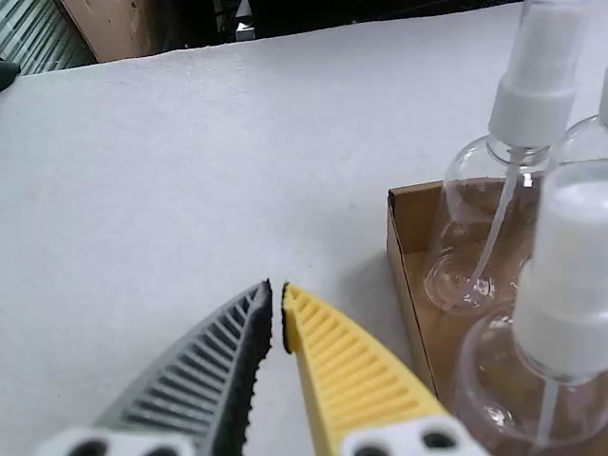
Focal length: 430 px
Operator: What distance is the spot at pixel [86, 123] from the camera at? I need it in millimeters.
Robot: 375 millimeters
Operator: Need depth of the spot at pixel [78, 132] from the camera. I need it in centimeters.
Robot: 36.7 centimeters
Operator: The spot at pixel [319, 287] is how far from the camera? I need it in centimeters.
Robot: 24.4 centimeters
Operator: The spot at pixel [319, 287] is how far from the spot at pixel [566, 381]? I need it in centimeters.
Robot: 14.7 centimeters
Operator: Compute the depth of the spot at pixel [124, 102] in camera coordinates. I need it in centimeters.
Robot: 38.9 centimeters
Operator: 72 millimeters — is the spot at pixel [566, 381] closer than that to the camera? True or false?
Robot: False
